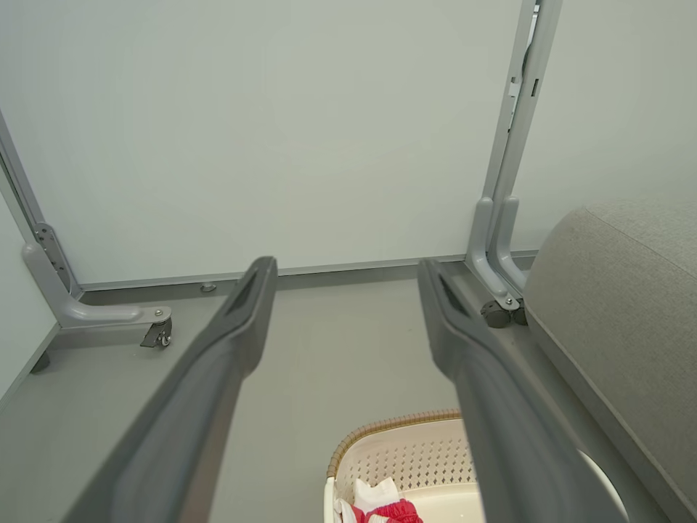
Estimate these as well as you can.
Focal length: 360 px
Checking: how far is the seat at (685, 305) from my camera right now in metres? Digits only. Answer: 0.429
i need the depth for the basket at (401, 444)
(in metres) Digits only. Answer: 0.481
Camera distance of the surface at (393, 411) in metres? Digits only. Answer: 0.641
